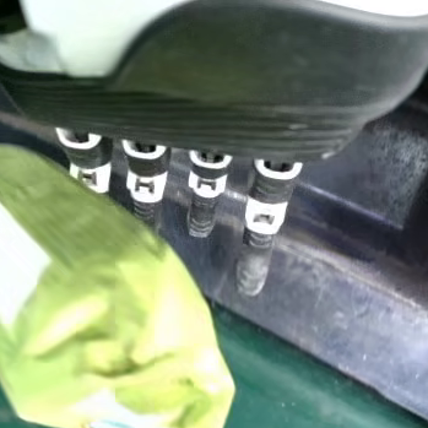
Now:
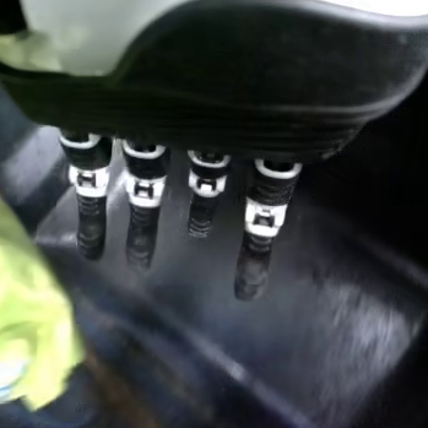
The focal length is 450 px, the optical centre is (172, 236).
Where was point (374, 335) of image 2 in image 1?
[411, 153]
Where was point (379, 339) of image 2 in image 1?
[415, 155]
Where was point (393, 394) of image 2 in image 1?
out of view
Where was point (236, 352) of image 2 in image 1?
[329, 185]
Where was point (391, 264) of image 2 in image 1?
[411, 106]
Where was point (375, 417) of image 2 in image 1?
[425, 203]
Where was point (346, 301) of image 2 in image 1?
[388, 136]
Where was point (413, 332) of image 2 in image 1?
out of view
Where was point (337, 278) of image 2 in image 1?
[379, 123]
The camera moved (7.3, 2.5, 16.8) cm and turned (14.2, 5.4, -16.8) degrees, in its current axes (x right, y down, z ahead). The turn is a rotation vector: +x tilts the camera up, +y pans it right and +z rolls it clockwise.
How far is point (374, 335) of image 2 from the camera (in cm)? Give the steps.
Match in image 1: (411, 153)
Lens distortion: too large to triangulate
Depth ~ 27.6 cm
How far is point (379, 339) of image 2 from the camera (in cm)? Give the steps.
Match in image 1: (415, 155)
Lens distortion: too large to triangulate
Depth ~ 27.4 cm
